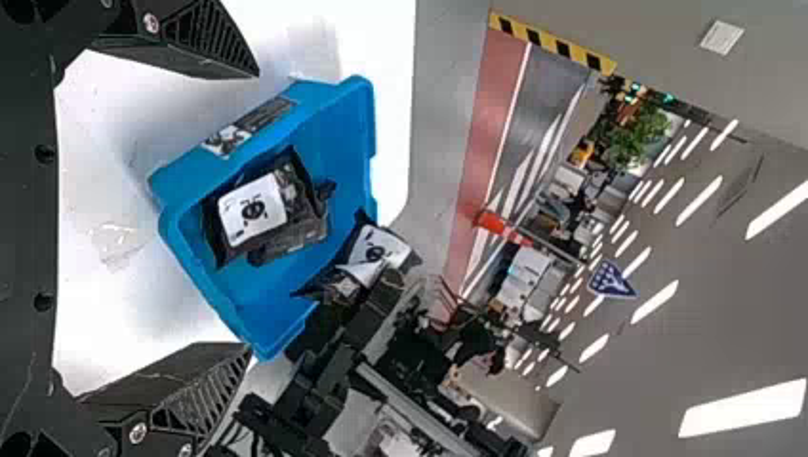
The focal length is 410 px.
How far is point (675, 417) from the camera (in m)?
3.536
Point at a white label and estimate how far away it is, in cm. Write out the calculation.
Position in the image: (250, 206)
Endpoints: (223, 223), (280, 198)
Size in the image = √((280 − 223)² + (223 − 198)²) = 62 px
Physical size ≈ 6.2 cm
Depth = focal length × physical size ÷ size in the image = 410 × 6.2 ÷ 62 = 41.0 cm
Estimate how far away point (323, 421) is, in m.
0.362
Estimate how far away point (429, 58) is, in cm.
223.1
